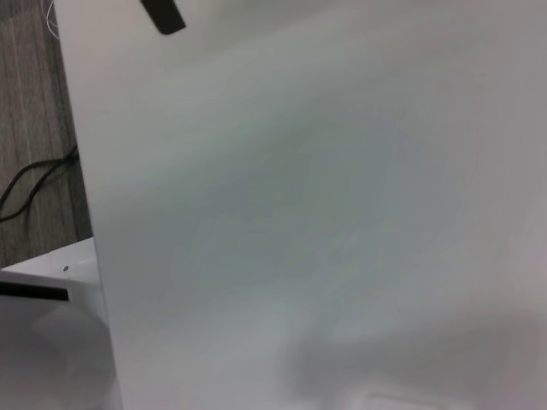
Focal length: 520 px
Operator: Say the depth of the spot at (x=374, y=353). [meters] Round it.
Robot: roughly 0.21 m
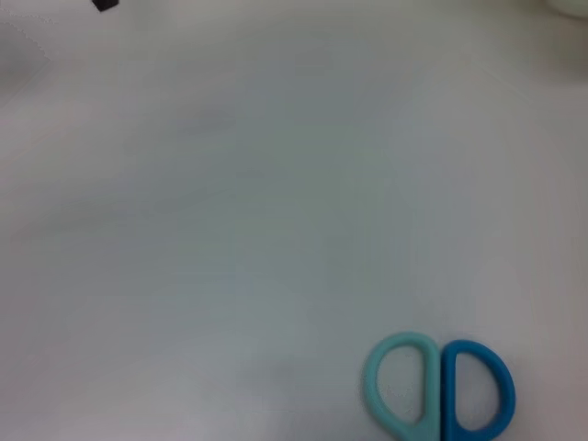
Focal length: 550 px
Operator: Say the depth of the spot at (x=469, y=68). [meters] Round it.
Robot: roughly 0.26 m
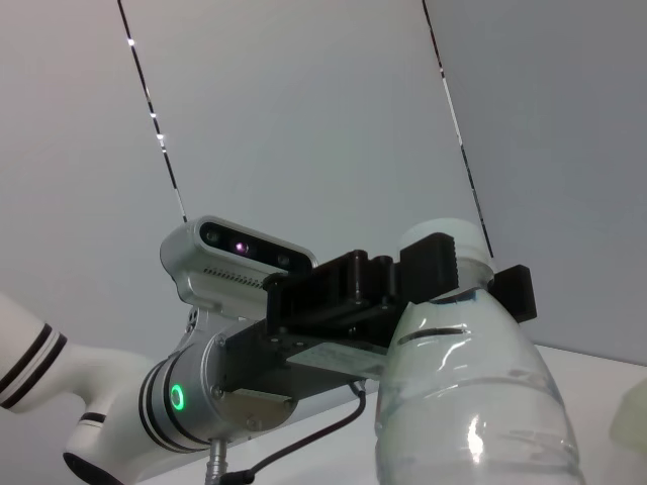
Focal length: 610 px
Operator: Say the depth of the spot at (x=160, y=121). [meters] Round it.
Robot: roughly 0.78 m
